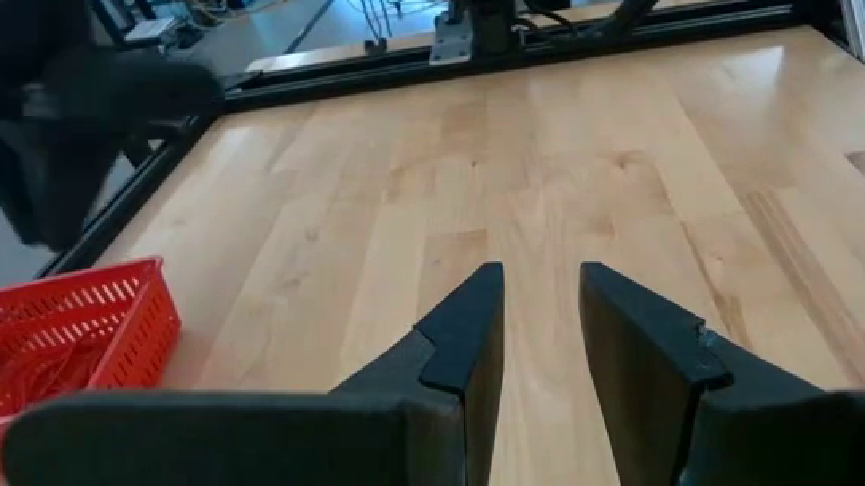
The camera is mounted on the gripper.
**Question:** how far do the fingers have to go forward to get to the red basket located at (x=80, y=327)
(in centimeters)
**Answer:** 20.6 cm

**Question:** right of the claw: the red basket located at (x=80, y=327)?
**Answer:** No

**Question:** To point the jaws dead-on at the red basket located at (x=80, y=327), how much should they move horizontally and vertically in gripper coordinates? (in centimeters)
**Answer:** Left: 29.9 cm, then down: 14.5 cm

